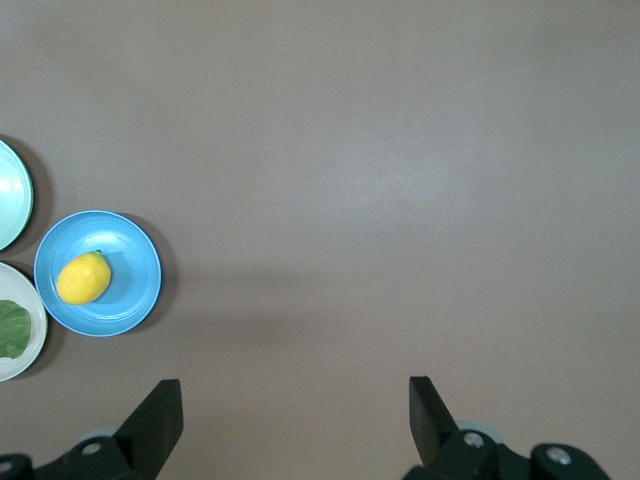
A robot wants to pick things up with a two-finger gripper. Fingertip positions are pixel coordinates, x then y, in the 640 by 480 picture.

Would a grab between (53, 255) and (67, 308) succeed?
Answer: No

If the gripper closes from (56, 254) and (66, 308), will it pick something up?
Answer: No

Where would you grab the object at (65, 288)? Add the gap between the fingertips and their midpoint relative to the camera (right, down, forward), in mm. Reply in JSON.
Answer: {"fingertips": [[70, 258], [104, 299]], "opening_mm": 82, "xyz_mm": [-366, 58, 597]}

